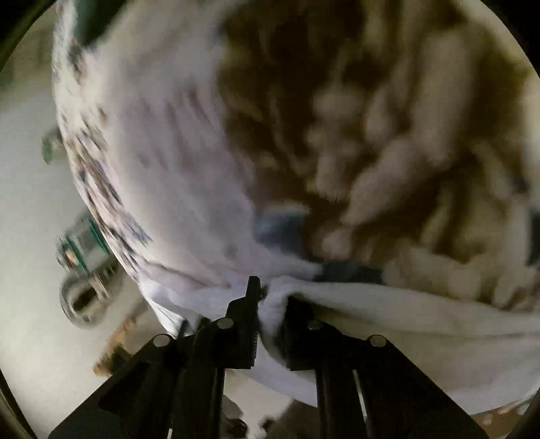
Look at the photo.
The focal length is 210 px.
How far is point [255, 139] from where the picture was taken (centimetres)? 9.8
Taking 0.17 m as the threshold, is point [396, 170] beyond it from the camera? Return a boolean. false
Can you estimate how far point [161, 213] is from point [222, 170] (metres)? 0.105
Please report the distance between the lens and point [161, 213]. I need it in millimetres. 186
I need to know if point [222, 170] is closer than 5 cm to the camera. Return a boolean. false
